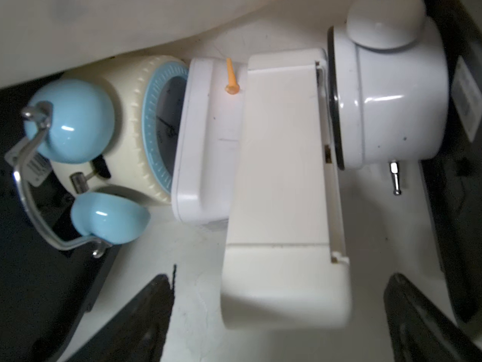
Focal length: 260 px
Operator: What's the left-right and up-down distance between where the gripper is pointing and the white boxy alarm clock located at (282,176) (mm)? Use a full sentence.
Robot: Aligning the claw with the white boxy alarm clock located at (282,176) in the gripper's frame takes 0 millimeters right and 30 millimeters up.
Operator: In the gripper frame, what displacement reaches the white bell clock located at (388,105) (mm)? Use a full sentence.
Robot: The fingertips will meet the white bell clock located at (388,105) after a gripper-frame move of 47 millimeters right, 52 millimeters up and 45 millimeters forward.
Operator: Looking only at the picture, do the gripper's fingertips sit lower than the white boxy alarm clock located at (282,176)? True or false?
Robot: True.
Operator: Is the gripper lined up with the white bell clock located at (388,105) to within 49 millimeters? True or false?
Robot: false
